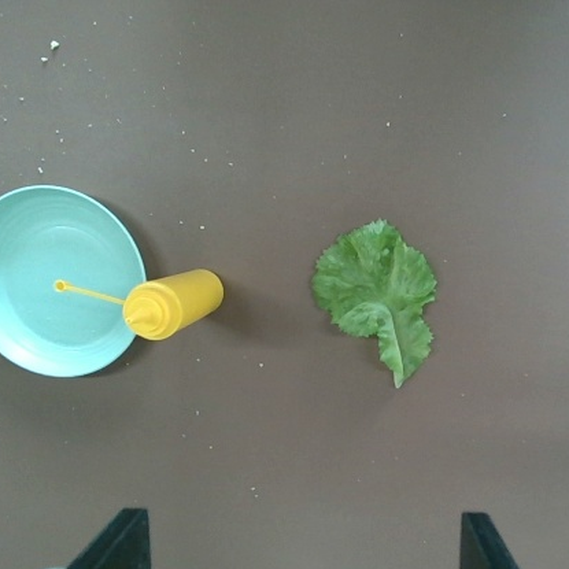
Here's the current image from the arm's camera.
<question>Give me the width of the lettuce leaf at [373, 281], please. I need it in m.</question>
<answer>Looks like 0.143 meters.</answer>
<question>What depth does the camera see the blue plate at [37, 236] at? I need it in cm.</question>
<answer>That's 55.5 centimeters.</answer>
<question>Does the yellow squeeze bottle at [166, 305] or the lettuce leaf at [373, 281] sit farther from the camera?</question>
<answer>The lettuce leaf is the more distant one.</answer>
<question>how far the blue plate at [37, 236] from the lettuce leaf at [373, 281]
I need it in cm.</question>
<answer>They're about 35.7 centimeters apart.</answer>
